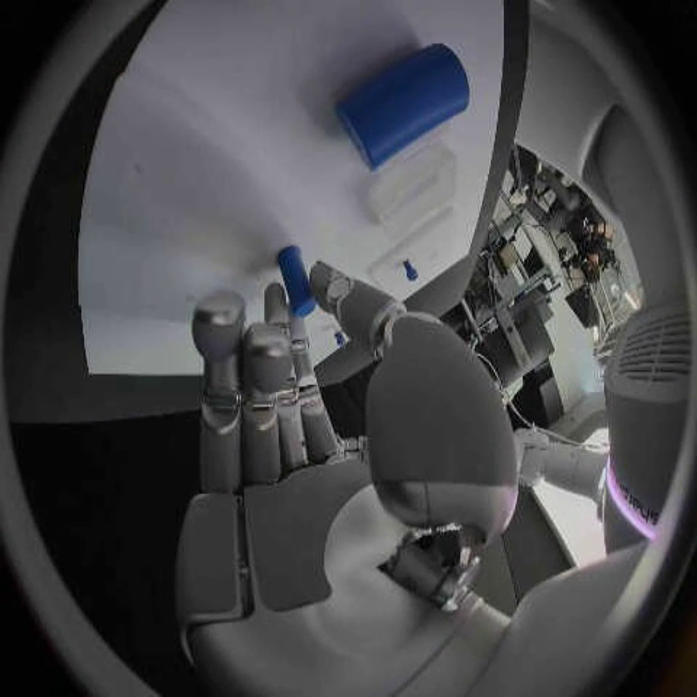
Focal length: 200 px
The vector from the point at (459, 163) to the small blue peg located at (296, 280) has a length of 0.16 m.
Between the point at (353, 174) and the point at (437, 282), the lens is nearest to the point at (353, 174).
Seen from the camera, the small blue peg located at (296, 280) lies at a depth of 0.12 m.
